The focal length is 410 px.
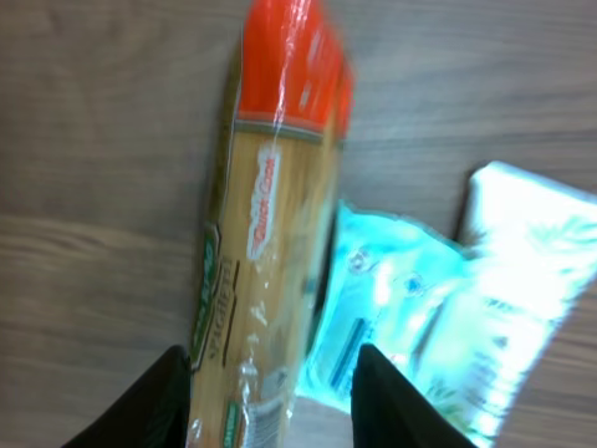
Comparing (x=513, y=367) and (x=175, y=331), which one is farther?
(x=175, y=331)

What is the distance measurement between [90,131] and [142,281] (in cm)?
9.7

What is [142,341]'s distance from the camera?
0.254 m

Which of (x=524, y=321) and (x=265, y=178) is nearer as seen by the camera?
(x=265, y=178)

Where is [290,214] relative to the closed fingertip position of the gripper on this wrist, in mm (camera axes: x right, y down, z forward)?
(5, -38, 95)

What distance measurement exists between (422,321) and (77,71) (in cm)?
24.2

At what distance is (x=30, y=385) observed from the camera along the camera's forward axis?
0.845ft

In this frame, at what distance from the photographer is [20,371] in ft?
0.840

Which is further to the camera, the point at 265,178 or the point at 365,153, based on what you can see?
the point at 365,153

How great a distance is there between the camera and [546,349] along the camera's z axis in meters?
0.259

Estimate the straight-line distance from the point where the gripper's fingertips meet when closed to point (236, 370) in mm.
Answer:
113

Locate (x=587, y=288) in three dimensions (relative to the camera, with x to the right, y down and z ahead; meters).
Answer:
(0.172, 0.038, 0.254)

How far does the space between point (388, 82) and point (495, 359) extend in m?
0.158

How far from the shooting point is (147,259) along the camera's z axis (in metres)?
0.246

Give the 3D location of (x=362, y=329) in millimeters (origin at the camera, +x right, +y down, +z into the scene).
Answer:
(34, 57, 222)

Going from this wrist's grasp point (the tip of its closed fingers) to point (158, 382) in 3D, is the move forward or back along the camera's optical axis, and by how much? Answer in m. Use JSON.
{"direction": "back", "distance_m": 0.024}

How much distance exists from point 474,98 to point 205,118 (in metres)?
0.153

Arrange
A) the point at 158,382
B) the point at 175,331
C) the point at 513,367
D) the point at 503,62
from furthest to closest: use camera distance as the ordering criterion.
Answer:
the point at 175,331
the point at 503,62
the point at 513,367
the point at 158,382

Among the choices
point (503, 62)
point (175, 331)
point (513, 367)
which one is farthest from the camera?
point (175, 331)

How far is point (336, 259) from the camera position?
22.1 cm

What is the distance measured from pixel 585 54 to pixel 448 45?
0.074m

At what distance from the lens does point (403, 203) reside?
0.243 meters

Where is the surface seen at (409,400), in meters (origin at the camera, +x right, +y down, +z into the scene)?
(0.019, 0.030, 0.069)

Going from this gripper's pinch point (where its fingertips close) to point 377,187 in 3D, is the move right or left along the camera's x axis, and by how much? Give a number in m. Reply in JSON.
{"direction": "right", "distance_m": 0.055}

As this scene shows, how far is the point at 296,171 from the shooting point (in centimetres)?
18.6

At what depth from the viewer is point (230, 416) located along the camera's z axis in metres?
0.201

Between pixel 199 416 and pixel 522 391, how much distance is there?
200 mm
